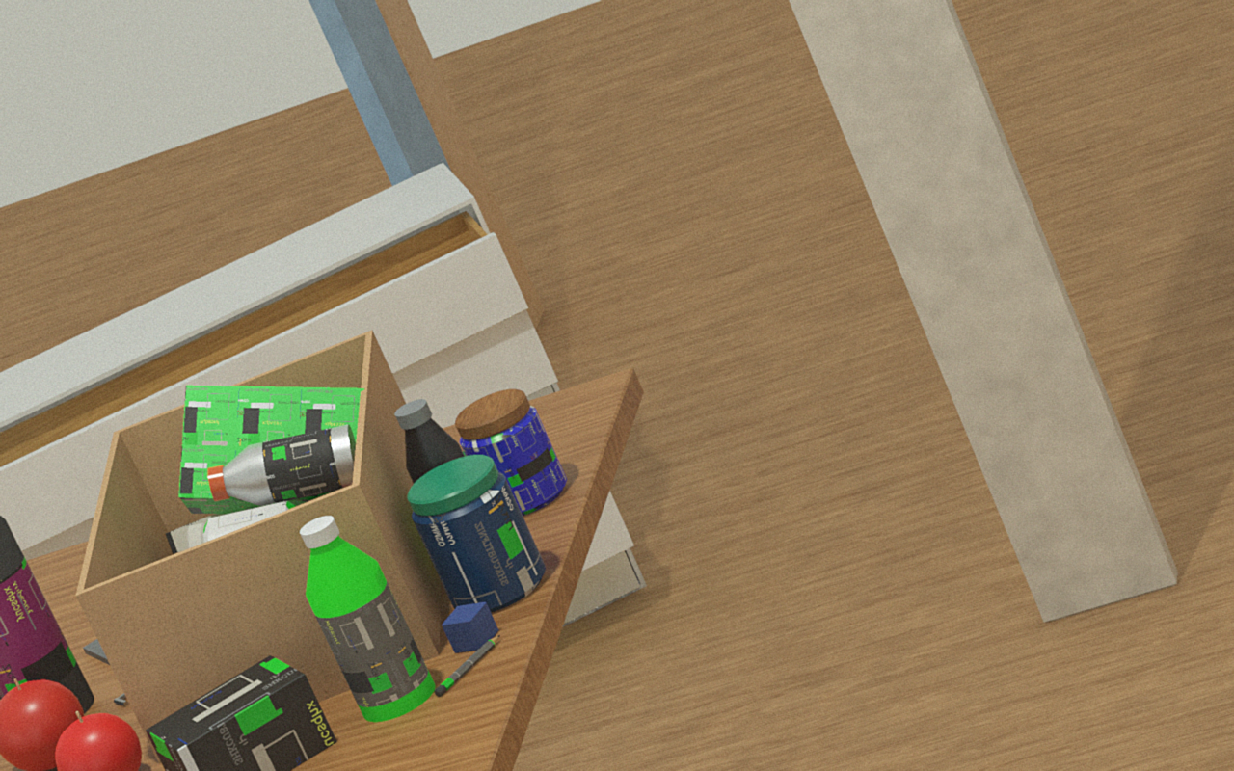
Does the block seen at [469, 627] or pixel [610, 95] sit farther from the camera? pixel [610, 95]
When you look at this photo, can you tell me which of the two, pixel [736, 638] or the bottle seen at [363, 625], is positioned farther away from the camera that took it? pixel [736, 638]
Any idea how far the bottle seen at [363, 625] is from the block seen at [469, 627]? around 0.12 metres
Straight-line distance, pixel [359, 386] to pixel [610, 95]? around 3.82 metres
